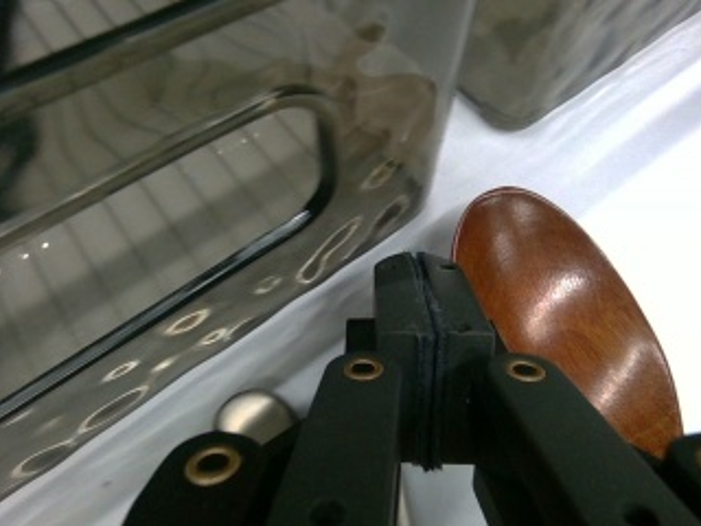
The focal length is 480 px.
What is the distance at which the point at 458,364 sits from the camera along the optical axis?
72 millimetres

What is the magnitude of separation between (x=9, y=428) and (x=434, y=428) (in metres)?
0.070

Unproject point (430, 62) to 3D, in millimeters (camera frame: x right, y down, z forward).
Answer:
(13, -32, 76)

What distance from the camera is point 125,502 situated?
0.102 metres

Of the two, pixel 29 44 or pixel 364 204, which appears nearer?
pixel 364 204

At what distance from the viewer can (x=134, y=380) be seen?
0.319ft

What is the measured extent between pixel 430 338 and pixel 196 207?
0.082 meters

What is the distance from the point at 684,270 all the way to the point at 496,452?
90 mm

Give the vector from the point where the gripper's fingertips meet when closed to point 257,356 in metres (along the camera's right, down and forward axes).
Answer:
(-0.037, 0.015, 0.002)

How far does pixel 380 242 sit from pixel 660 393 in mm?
71

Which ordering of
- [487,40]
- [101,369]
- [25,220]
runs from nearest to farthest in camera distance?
[25,220]
[101,369]
[487,40]

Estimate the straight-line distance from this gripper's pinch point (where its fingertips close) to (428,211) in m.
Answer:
0.028

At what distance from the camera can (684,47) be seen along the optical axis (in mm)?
151

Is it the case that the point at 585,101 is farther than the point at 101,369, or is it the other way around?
the point at 585,101

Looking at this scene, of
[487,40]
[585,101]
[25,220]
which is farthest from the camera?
[585,101]

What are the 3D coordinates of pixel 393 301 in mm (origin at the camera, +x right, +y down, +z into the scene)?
(7, 7, 82)

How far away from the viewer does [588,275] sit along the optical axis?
3.64 inches

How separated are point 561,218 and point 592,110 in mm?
67

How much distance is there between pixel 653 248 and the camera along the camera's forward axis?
122mm

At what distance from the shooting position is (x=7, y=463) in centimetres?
9.0

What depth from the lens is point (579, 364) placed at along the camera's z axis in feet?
0.291

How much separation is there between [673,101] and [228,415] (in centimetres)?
15.6

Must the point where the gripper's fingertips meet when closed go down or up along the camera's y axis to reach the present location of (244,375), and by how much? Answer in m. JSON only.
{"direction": "down", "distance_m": 0.019}

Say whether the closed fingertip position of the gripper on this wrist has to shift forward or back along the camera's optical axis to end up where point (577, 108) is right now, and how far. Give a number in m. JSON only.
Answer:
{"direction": "forward", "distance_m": 0.029}

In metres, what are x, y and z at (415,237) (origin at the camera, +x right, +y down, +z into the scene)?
(0.017, -0.007, 0.126)

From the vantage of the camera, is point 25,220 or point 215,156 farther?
point 215,156

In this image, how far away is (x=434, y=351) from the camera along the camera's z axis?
0.238 feet
